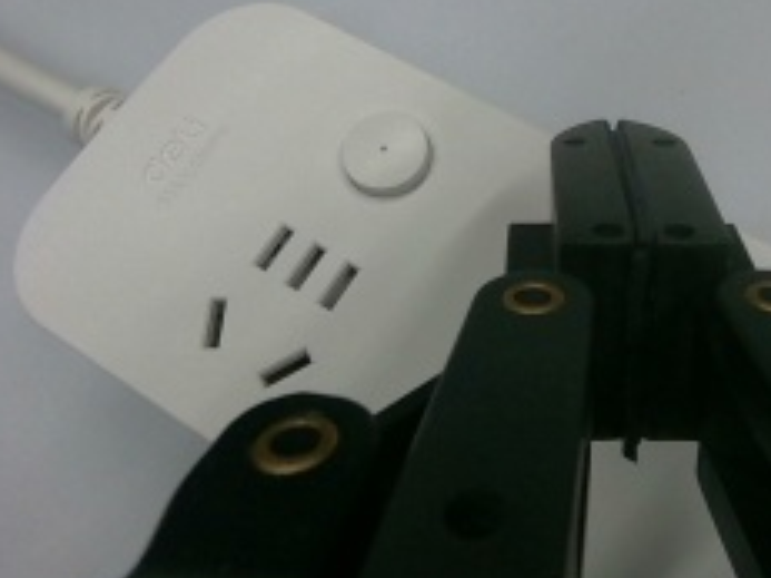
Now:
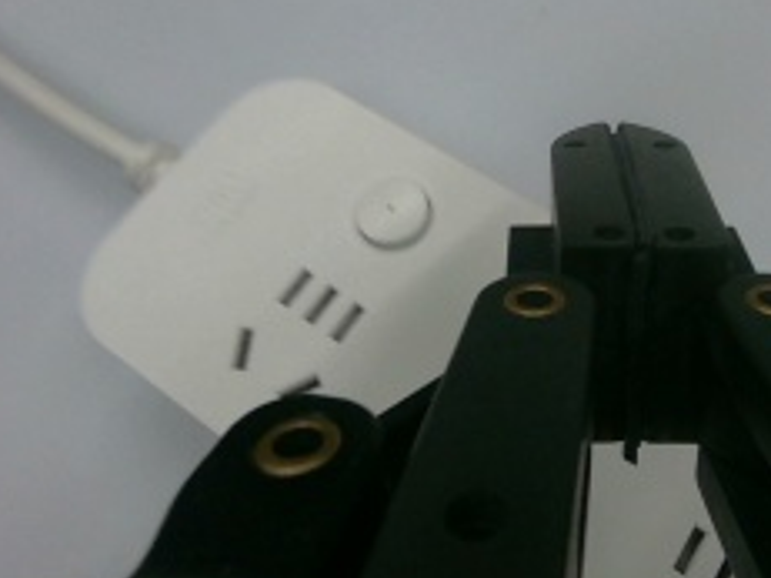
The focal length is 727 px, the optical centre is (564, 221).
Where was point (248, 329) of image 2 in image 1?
[220, 299]
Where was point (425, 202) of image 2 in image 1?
[424, 140]
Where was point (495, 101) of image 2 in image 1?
[495, 30]
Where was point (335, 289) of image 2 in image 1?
[322, 247]
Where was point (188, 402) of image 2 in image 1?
[151, 389]
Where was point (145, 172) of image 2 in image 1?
[87, 120]
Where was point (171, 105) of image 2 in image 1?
[121, 48]
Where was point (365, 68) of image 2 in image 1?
out of view
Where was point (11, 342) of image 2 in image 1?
out of view
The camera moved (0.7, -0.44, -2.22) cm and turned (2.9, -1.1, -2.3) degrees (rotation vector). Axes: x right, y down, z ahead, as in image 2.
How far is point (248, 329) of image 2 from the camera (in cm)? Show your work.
In image 1: (220, 299)
Lens distortion: small
With the camera's turn undone = (220, 299) rotated by (-2.9, 1.1, 2.3) degrees = (231, 322)
Parallax in x = 231 − 248 = -17 px
Pixels from centre = 231 − 564 = -333 px
Depth = (focal length × move right − pixels from centre × move ahead) / parallax = (727 × 0.7 − (-333) × (-2.22)) / (-17) = (508.9 − 739.26) / (-17) = -230.36 / (-17) = 13.6 cm
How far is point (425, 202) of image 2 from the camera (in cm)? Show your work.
In image 1: (424, 140)
Lens distortion: small
With the camera's turn undone = (424, 140) rotated by (-2.9, 1.1, 2.3) degrees = (442, 172)
Parallax in y = 172 − 202 = -30 px
Pixels from centre = 172 − 221 = -49 px
Depth = (focal length × move down − pixels from centre × move ahead) / parallax = (727 × (-0.44) − (-49) × (-2.22)) / (-30) = (-319.88 − 108.78) / (-30) = -428.66 / (-30) = 14.3 cm
